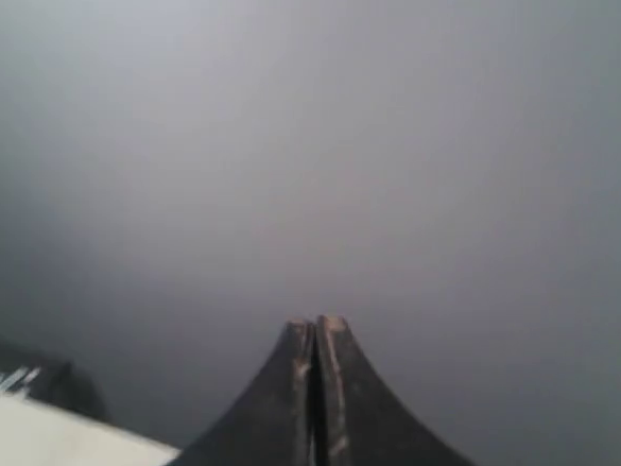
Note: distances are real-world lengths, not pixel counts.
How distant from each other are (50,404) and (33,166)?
18.79 inches

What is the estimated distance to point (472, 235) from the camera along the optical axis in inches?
32.73

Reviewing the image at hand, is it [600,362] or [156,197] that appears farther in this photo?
[156,197]

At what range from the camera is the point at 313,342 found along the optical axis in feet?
0.34

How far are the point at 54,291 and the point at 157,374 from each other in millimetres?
275

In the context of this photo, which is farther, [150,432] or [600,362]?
[150,432]

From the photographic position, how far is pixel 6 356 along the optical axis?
116.0 centimetres

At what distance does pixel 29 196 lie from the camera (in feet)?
3.45

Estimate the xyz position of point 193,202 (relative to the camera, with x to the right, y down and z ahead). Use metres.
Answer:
(-0.212, -0.056, 0.951)

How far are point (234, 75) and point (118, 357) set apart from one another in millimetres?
641

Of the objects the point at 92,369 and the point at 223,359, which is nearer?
the point at 223,359

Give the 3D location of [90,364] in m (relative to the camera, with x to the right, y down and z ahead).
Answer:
(-0.470, 0.281, 1.147)

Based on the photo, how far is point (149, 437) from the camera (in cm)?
116.9

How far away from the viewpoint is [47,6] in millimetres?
907

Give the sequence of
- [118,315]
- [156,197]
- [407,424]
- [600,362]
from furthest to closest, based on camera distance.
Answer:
[118,315] → [156,197] → [600,362] → [407,424]

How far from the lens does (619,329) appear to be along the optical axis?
0.82m

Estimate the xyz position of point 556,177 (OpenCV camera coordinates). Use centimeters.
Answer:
(36.2, -8.1, 76.6)

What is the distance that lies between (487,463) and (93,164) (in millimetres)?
897

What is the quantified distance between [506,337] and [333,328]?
2.748 ft

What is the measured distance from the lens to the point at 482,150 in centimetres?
78.5

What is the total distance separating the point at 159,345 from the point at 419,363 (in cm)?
51.6

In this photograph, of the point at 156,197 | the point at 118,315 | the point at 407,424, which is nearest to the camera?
the point at 407,424

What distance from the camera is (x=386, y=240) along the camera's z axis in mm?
876
